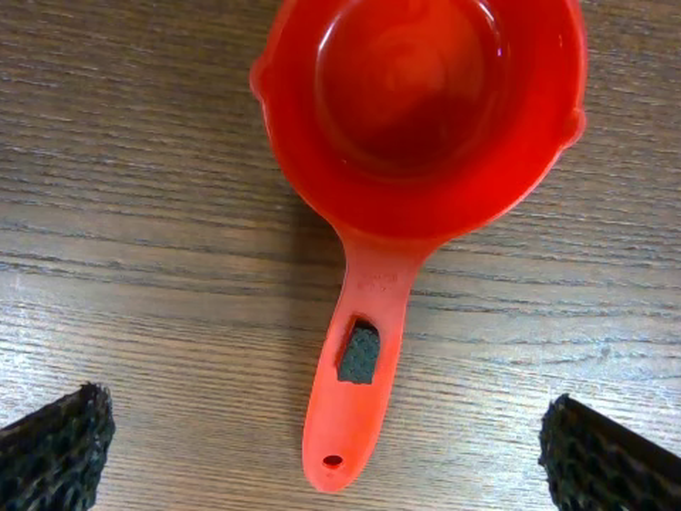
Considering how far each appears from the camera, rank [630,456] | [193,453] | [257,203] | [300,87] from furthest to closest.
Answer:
1. [193,453]
2. [257,203]
3. [300,87]
4. [630,456]

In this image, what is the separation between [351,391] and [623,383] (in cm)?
8.7

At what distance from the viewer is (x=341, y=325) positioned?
11.1cm

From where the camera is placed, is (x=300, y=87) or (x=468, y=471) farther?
(x=468, y=471)

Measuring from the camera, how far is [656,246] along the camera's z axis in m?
0.128

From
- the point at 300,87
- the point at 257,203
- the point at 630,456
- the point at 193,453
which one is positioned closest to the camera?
the point at 630,456

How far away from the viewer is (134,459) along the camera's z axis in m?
0.146

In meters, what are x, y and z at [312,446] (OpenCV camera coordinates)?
(-0.008, 0.056, 0.136)

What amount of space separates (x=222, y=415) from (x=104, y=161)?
8.1 cm

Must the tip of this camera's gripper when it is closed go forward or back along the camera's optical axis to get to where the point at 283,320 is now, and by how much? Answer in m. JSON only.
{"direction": "forward", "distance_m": 0.036}

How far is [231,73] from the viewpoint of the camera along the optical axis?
0.110 m

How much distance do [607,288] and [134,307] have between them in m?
0.135

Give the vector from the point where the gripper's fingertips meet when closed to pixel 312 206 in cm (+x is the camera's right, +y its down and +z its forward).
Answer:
(-0.4, -4.4, -0.1)

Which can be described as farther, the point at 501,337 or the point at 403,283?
the point at 501,337

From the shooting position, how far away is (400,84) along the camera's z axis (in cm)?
10.8

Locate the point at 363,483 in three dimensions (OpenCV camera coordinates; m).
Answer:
(0.008, 0.075, 0.151)

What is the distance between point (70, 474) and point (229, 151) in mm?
78

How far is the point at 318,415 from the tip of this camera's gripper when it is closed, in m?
0.035

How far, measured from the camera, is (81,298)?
0.418ft

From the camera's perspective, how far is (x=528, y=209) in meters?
0.123

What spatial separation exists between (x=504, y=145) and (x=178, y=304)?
0.309ft

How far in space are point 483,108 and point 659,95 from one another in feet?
0.155

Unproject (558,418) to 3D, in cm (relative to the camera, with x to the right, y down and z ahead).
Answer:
(4.5, 3.4, 9.6)

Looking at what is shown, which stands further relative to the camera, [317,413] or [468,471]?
[468,471]

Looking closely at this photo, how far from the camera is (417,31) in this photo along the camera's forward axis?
10.4 centimetres

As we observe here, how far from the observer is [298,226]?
12.3cm

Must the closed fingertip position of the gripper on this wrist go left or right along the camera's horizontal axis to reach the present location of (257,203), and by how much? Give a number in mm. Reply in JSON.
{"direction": "left", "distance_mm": 20}
